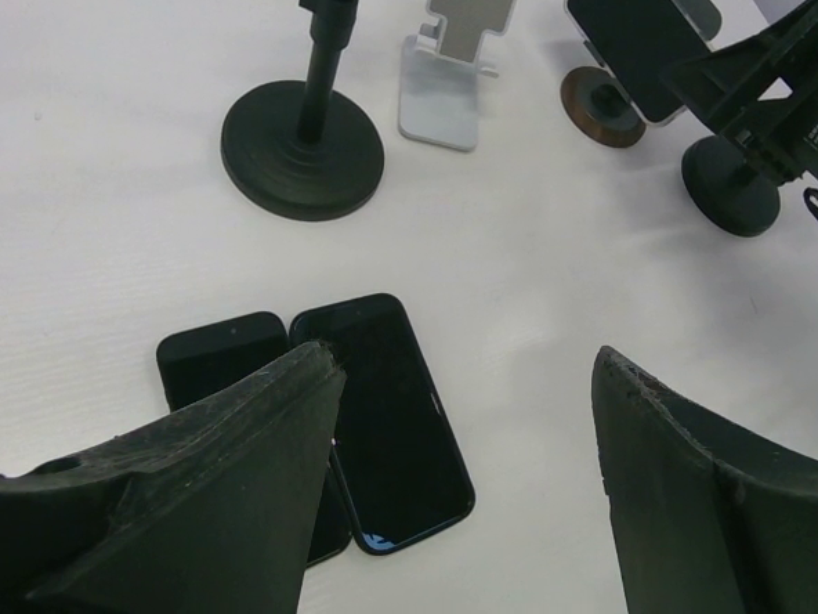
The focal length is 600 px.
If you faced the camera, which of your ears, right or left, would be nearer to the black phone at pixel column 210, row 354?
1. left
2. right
2.
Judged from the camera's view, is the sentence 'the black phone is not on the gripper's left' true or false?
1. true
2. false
2.
